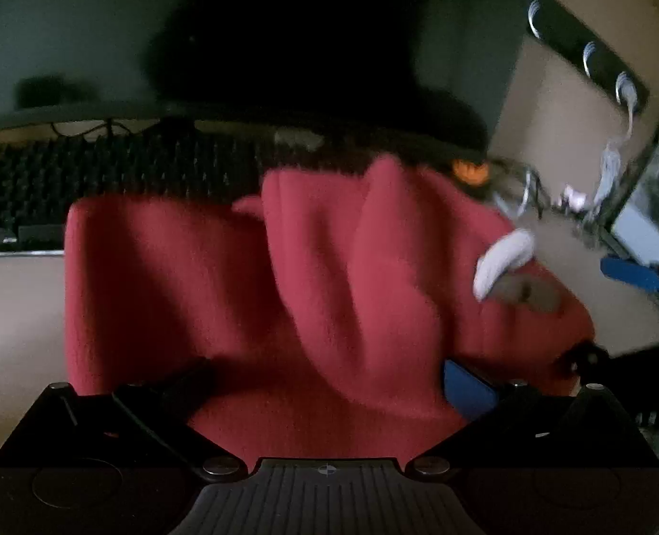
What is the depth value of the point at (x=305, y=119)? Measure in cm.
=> 31.3 cm.
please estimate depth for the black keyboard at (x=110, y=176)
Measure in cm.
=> 26.7 cm.
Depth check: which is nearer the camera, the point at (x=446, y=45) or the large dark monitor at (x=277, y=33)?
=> The large dark monitor at (x=277, y=33).
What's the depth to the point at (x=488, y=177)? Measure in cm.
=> 50.7 cm.
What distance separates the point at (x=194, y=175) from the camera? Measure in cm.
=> 29.7 cm.
